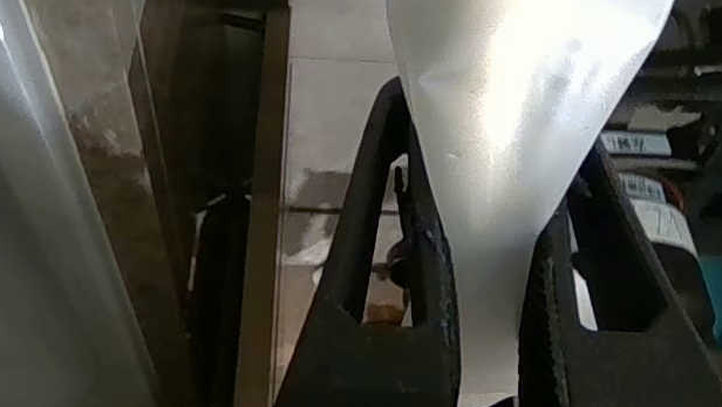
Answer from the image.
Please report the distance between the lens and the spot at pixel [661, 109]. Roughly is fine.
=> About 33 centimetres
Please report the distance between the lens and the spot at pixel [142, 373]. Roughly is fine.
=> About 116 centimetres
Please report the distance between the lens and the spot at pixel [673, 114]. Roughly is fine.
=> About 33 centimetres
